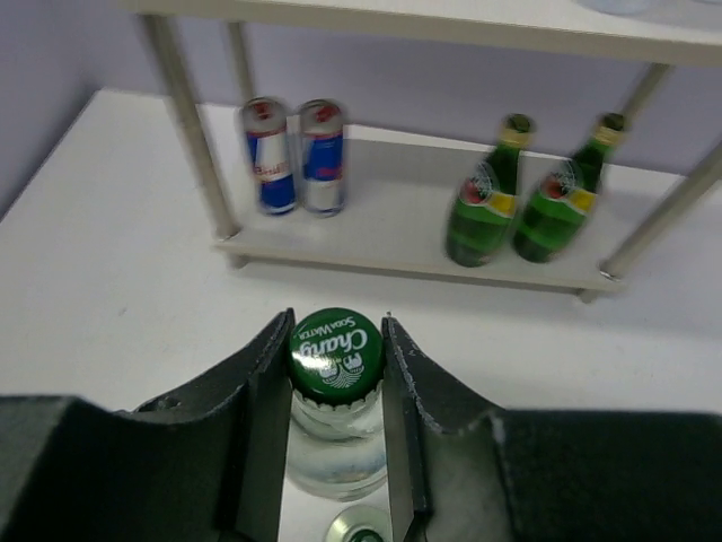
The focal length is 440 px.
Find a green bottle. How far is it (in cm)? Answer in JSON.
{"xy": [560, 206], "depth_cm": 43.7}
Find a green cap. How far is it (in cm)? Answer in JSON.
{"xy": [336, 344], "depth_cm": 11.4}
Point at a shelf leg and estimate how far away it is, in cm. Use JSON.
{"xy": [159, 27], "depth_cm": 30.7}
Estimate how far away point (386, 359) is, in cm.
11.8
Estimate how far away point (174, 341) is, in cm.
52.3
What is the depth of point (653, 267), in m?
0.601
